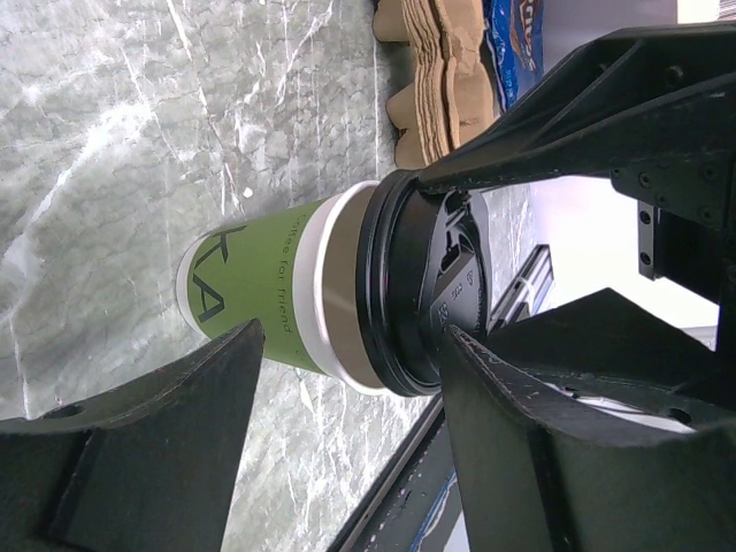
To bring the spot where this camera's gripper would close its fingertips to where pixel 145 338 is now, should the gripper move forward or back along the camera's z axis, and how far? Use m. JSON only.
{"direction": "forward", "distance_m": 0.067}

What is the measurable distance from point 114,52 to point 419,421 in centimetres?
37.7

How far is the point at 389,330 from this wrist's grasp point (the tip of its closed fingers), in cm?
1.3

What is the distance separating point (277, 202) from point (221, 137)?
0.175 ft

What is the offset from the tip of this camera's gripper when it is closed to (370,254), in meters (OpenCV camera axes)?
(0.007, -0.025, -0.003)

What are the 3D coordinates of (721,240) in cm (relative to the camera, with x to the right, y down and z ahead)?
(12.4, -1.3, 15.5)

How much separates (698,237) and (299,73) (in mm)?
251

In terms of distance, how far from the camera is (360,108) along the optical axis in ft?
1.185

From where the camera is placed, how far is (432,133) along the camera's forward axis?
0.351m

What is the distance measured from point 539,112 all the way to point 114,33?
0.191 metres

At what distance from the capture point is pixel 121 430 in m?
0.066

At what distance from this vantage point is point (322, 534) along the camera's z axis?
1.052 feet

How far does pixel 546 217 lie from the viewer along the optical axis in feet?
2.691

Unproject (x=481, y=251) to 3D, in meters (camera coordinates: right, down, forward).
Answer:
(0.048, -0.011, 0.188)

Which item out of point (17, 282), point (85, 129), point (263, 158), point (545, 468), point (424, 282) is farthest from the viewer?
point (263, 158)

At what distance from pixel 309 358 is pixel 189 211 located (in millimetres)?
118

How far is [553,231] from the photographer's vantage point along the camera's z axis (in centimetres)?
82.6

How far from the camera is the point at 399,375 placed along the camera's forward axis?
15.5 centimetres

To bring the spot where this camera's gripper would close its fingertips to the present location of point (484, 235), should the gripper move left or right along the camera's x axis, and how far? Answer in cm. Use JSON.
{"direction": "right", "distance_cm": 5.6}

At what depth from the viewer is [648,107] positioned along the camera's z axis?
11.1cm

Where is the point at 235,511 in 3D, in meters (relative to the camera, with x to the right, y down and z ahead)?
(-0.076, 0.134, 0.258)

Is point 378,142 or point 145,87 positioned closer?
point 145,87

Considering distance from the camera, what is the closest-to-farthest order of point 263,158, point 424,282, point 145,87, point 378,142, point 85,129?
1. point 424,282
2. point 85,129
3. point 145,87
4. point 263,158
5. point 378,142

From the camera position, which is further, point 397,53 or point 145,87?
point 397,53

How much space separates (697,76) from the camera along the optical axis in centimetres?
12.3

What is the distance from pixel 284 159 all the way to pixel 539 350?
0.196 m

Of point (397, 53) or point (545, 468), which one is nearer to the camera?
point (545, 468)
